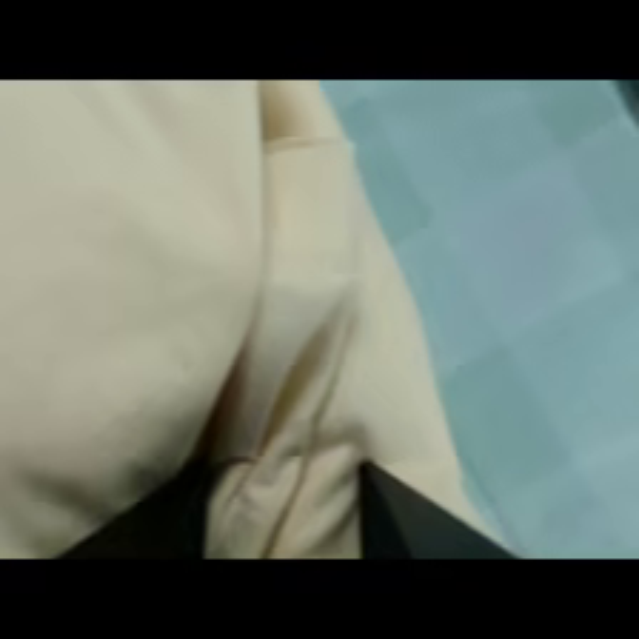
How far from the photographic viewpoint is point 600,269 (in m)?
0.21

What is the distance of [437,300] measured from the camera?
21.7 cm

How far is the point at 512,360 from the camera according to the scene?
0.714 ft

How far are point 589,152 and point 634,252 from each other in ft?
0.12

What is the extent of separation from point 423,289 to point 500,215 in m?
0.04

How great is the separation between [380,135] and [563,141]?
0.193 ft

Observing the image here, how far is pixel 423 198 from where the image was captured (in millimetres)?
215

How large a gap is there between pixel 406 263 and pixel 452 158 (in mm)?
37

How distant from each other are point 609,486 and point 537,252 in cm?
8.2

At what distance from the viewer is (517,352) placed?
217 millimetres

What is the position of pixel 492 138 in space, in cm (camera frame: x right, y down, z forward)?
(7.0, -7.0, 21.3)

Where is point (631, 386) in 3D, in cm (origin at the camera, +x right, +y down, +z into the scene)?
(11.7, 1.0, 21.7)

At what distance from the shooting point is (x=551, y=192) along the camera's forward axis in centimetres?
21.3

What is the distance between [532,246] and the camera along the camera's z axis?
21.5cm

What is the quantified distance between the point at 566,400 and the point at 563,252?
49 mm

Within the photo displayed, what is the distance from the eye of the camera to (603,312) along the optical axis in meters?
0.22

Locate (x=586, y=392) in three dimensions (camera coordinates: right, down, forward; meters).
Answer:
(0.103, 0.012, 0.218)

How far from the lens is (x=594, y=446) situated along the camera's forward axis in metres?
0.22
